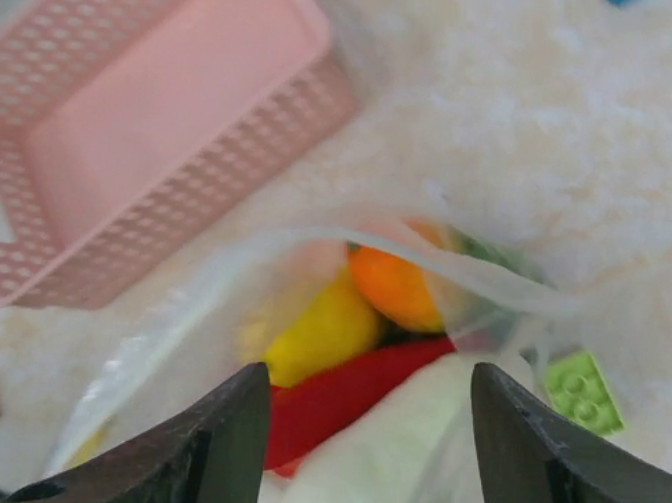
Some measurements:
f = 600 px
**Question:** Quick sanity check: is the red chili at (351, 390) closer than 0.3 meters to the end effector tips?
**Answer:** Yes

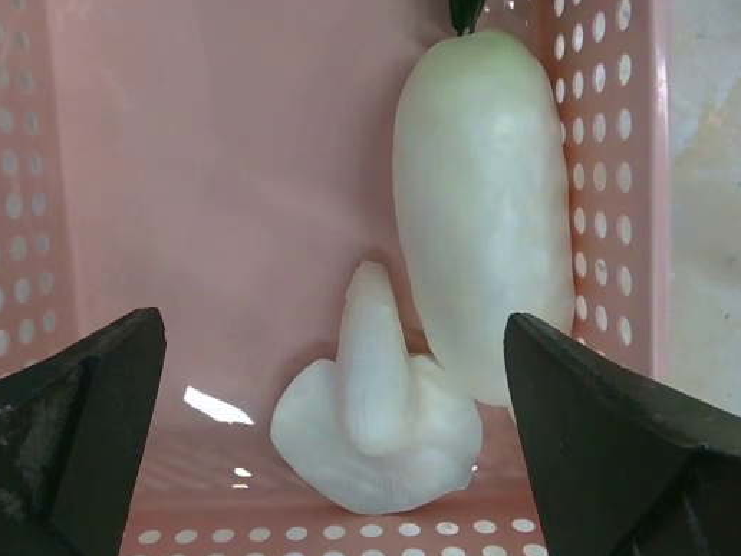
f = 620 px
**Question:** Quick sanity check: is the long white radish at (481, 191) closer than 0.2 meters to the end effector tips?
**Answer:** Yes

